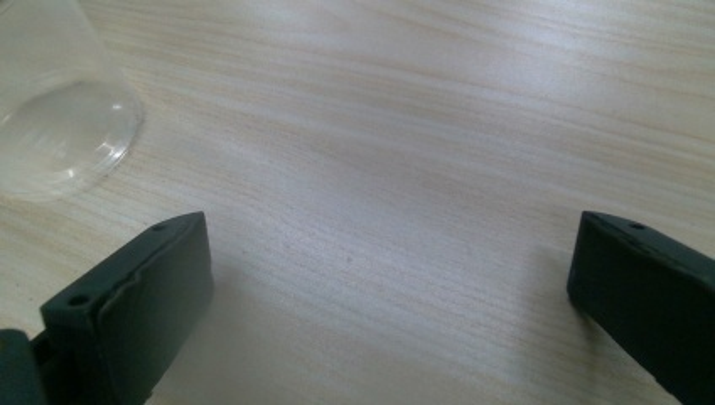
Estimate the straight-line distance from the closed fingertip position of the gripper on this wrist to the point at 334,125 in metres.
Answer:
0.040

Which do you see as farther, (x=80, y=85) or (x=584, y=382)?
(x=80, y=85)

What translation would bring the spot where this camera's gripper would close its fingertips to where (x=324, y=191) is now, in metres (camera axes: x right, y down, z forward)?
(-0.019, -0.012, 0.001)

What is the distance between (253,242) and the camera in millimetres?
106

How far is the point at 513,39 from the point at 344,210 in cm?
9.8

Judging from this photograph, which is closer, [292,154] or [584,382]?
[584,382]

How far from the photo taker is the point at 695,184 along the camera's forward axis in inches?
4.47

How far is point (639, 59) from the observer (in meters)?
0.137

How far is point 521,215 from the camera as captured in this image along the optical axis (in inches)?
4.31

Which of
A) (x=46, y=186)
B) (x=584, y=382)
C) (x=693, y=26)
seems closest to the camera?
(x=584, y=382)

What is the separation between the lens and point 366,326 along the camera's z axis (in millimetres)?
96

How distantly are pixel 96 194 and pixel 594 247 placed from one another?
0.137 m

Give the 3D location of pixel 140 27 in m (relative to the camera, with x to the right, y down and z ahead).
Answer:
(-0.087, -0.071, 0.146)

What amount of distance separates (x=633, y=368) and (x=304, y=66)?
0.135 metres

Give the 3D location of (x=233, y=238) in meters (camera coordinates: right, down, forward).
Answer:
(-0.036, 0.010, 0.107)

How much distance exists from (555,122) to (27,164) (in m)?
0.174

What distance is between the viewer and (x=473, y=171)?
0.116m

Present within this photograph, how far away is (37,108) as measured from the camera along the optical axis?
0.404ft

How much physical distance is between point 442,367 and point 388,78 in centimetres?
9.7

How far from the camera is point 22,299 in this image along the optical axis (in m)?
0.099

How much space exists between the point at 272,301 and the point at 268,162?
0.044 metres

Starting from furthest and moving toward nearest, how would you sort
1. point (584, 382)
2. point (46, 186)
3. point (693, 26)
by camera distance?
point (693, 26) > point (46, 186) > point (584, 382)

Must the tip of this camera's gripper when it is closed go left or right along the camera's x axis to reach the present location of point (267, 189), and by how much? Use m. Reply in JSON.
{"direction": "left", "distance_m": 0.037}

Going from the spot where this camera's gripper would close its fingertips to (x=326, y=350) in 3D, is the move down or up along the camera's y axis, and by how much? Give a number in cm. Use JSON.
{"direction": "down", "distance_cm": 2.9}

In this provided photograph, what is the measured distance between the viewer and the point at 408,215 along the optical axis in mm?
110

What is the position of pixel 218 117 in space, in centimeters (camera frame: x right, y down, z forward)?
(-4.8, -3.0, 12.6)
